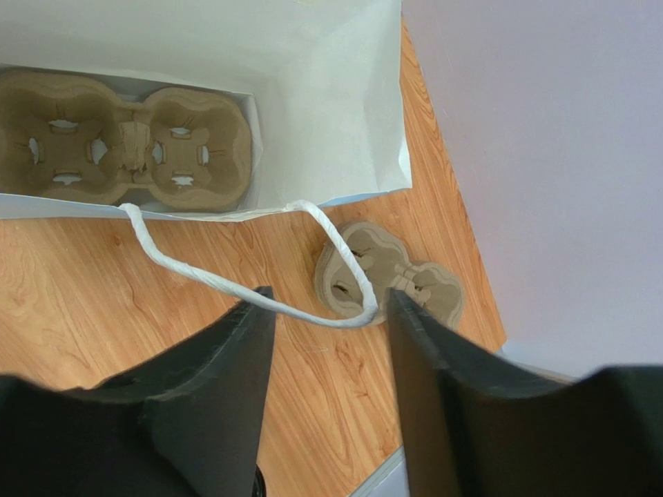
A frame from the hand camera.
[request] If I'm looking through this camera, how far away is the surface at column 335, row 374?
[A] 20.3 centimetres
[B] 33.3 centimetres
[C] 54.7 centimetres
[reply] [C]
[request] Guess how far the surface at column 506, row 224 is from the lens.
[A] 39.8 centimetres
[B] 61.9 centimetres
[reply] [B]
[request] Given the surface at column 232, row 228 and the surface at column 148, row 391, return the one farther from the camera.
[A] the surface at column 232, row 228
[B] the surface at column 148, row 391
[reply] [A]
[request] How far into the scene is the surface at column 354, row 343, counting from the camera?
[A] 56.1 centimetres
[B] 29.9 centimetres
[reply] [A]
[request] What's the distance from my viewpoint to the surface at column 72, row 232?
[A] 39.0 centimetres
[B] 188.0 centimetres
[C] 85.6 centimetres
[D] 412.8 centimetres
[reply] [A]
